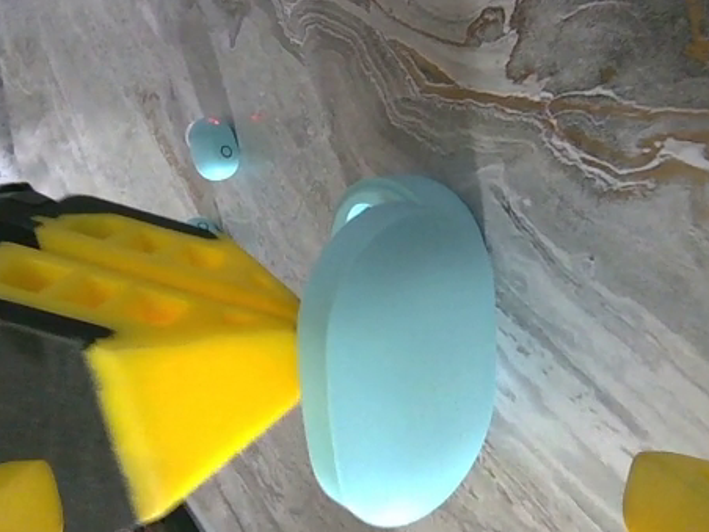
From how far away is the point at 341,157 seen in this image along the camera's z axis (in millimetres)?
166

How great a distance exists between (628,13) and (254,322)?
0.269 ft

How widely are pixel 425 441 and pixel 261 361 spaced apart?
0.107 feet

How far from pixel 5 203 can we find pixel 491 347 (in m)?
0.111

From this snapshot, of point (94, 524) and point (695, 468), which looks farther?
point (94, 524)

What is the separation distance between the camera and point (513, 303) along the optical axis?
13.1cm

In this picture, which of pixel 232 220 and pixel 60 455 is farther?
pixel 232 220

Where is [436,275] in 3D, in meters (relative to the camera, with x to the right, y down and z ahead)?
(0.015, 0.002, 0.113)

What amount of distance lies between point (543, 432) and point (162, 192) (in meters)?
0.202

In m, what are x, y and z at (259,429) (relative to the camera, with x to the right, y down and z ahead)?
(-0.018, 0.030, 0.114)

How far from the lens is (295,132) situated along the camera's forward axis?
0.590 ft

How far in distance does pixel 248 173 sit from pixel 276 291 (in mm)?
92

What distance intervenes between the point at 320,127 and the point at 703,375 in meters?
0.110

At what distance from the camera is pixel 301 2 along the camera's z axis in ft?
0.533

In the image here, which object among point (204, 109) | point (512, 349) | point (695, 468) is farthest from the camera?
point (204, 109)

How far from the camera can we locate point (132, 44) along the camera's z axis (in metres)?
0.261

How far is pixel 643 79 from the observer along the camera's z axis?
0.099 meters

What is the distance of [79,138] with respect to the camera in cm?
36.1

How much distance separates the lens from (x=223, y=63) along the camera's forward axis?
0.669ft

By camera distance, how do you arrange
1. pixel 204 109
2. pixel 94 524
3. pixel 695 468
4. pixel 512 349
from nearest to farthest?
pixel 695 468 < pixel 94 524 < pixel 512 349 < pixel 204 109

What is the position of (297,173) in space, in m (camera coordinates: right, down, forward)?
(-0.017, -0.028, 0.185)

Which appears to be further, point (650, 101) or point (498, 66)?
point (498, 66)

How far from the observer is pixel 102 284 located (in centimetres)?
11.4
